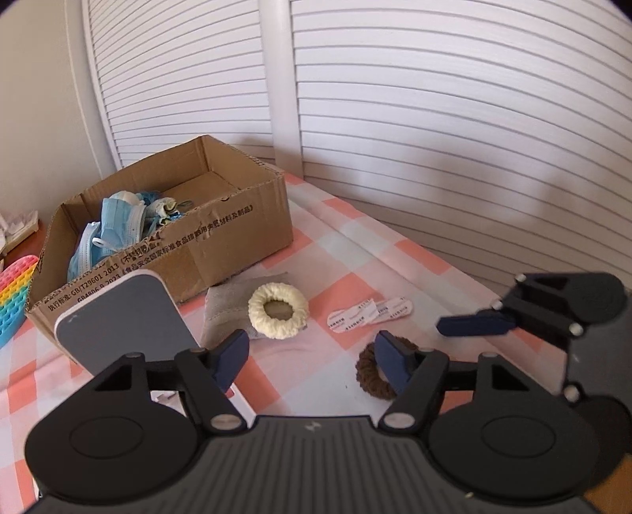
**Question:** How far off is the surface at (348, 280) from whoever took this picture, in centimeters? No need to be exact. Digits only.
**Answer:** 25

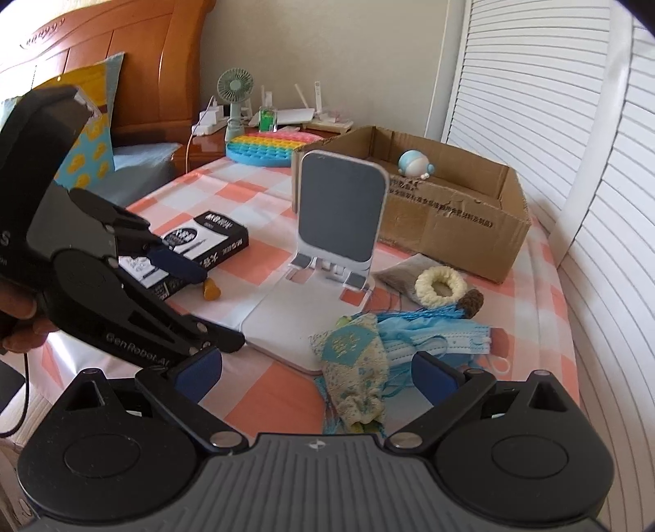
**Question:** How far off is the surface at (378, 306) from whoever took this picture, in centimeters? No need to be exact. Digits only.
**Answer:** 25

